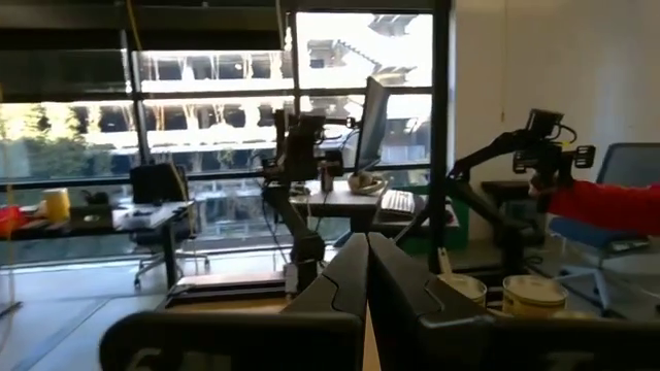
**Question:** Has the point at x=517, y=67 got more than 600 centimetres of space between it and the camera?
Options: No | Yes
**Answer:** No

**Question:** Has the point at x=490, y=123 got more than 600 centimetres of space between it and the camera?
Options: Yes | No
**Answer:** No

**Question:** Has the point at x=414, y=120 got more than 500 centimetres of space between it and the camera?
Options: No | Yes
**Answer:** No

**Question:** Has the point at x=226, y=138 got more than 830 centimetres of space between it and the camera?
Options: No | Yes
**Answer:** No

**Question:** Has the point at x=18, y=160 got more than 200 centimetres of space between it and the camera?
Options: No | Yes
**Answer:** Yes

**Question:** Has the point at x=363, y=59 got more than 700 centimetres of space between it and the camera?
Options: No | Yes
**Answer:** No

